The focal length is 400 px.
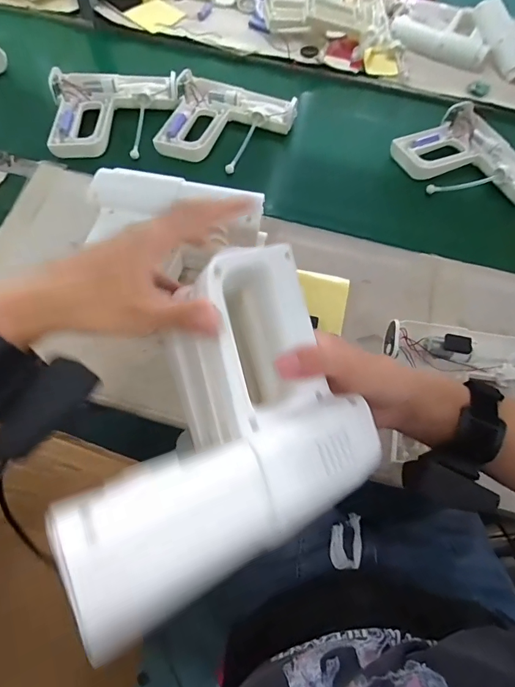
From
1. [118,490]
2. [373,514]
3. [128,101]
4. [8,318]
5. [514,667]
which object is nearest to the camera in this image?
[118,490]

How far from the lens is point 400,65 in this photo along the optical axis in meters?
0.80

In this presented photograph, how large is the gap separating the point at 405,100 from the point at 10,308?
85.2 centimetres

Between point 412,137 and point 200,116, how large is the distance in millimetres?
378

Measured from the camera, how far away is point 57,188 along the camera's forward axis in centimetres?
60.9

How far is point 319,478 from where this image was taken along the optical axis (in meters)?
0.24

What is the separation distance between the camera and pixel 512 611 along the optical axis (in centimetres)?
51.3

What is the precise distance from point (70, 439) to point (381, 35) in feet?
3.15

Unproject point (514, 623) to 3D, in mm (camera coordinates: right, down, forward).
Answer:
(328, 356, 504)

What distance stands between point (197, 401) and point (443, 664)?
340 mm

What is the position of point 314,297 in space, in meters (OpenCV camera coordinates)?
(0.078, -0.063, 0.548)

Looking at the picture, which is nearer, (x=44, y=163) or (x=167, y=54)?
(x=44, y=163)

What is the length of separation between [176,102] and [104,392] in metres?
0.55

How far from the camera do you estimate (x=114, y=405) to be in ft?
1.61

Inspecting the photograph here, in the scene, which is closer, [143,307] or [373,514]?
[143,307]

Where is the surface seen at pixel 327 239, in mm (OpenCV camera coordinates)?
(103, -153, 583)

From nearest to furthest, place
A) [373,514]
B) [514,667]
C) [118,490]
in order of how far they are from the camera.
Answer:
[118,490], [514,667], [373,514]

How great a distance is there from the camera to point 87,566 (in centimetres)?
17.3

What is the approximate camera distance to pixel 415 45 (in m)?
0.86

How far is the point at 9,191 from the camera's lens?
2.000 ft

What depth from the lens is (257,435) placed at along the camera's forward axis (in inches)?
9.63

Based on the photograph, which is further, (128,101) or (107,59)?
(107,59)

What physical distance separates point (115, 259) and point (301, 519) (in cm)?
19.0
